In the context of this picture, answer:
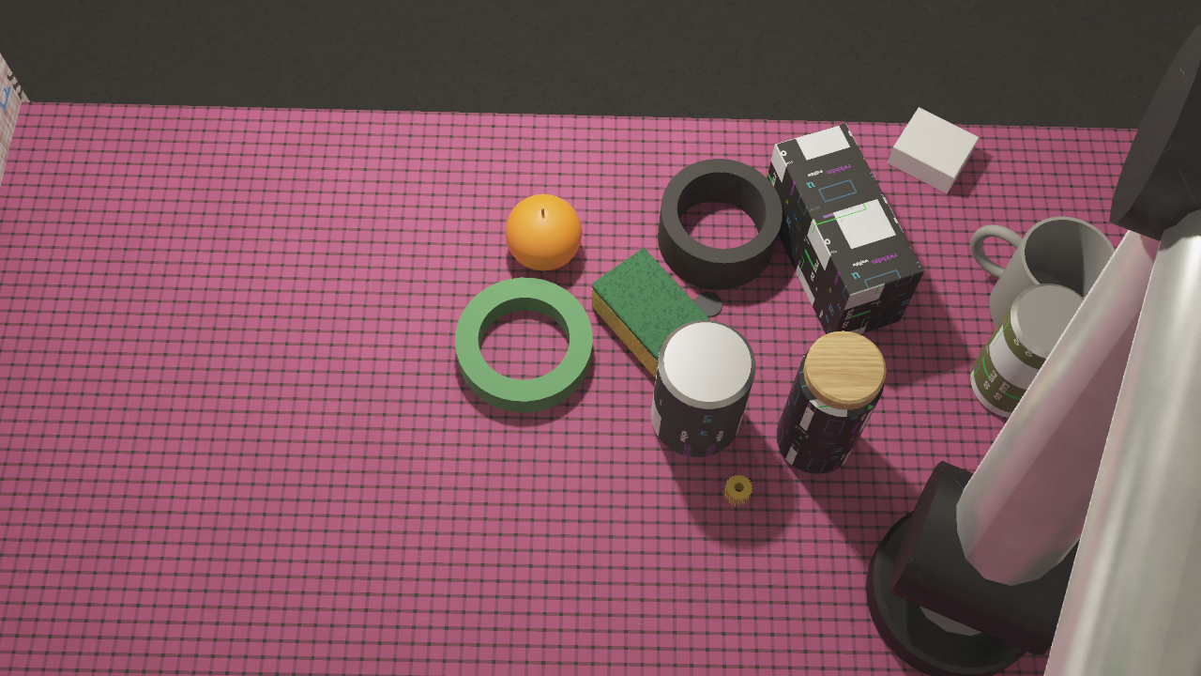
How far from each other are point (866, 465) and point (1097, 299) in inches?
15.66

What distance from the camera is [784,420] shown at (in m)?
1.054

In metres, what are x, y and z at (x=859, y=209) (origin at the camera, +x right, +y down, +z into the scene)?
(0.212, -0.105, 1.094)

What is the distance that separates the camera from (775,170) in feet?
3.741

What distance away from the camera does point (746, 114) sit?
6.959 feet

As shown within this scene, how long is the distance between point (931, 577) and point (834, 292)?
269 millimetres

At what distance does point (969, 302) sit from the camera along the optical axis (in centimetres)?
116.1

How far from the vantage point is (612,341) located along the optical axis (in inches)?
44.80

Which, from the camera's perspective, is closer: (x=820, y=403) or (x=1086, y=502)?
(x=1086, y=502)

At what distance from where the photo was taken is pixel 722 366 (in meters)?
1.008

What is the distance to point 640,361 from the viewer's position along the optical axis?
3.699 feet

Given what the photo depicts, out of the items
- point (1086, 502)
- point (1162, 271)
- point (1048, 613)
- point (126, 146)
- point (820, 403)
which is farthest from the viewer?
point (126, 146)

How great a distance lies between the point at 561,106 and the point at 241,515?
119.3 centimetres

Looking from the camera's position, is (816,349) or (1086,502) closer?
(1086,502)

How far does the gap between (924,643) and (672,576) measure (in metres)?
0.197

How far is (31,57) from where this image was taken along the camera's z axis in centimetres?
214.2

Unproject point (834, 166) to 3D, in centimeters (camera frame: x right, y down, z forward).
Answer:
(19.4, -14.2, 111.2)
